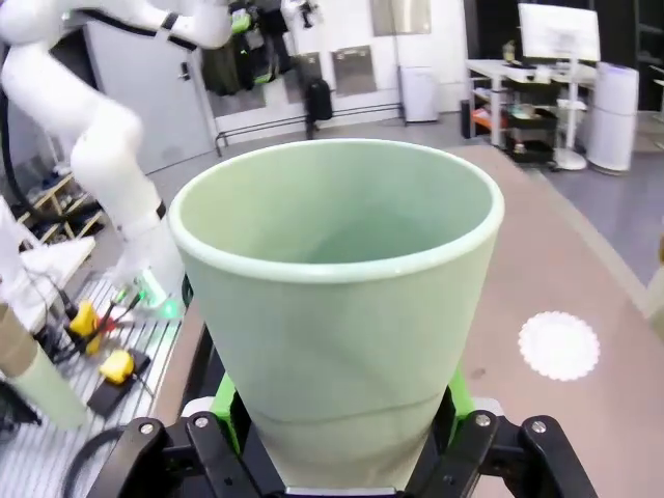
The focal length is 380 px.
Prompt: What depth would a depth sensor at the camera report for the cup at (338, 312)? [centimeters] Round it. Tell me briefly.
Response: 6cm from the camera.

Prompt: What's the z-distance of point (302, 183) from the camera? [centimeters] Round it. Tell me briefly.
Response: About 12cm.

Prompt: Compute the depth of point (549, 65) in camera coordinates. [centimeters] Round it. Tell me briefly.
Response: Roughly 231cm.

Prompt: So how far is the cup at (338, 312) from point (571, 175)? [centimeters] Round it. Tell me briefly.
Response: approx 295cm

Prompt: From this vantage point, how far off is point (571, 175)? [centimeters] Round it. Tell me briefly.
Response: 235cm or so.

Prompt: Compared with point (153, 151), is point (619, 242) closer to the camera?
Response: yes

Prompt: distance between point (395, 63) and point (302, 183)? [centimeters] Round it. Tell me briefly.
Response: Around 402cm, point to point.

